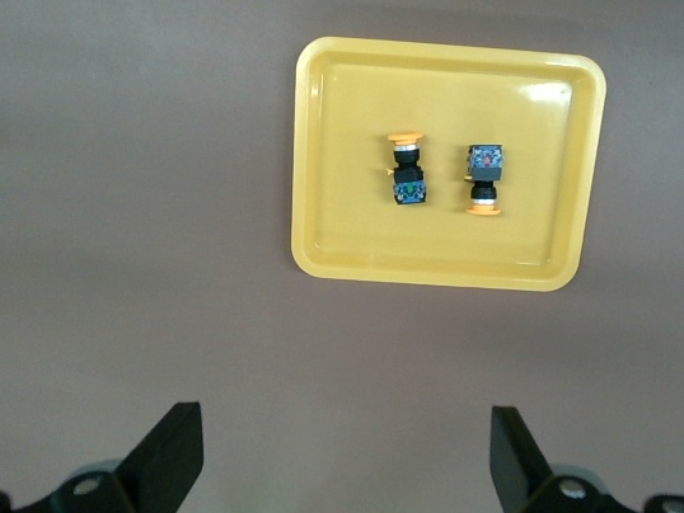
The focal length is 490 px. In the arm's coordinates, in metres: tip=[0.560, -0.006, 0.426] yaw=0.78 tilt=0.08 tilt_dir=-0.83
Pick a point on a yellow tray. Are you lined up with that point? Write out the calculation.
Yellow tray: pixel (342, 250)
Where the gripper would land: (371, 217)
Offset right in the image ≈ -0.036 m
Offset up in the image ≈ -0.040 m
Image right, in the arm's axes = (cos(yaw), sin(yaw)) = (cos(0.78), sin(0.78)) = (0.711, 0.703)
Image up, in the arm's axes = (-sin(yaw), cos(yaw)) = (-0.703, 0.711)
Move = offset right * image right + offset up * image up = -0.036 * (0.711, 0.703) + (-0.040) * (-0.703, 0.711) = (0.003, -0.054) m
Goal = tip + move = (0.560, -0.006) + (0.003, -0.054) = (0.563, -0.060) m
Length of the move = sqrt(0.003^2 + (-0.054)^2) = 0.054 m
Lined up (within 0.02 m)? 0.054 >= 0.02, so no
